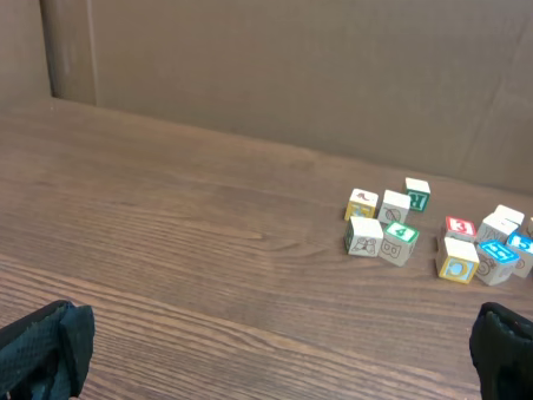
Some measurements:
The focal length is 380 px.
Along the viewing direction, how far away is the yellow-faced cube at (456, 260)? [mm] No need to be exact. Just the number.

372

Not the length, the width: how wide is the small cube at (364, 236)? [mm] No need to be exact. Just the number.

35

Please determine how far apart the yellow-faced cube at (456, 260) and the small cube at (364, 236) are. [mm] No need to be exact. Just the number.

91

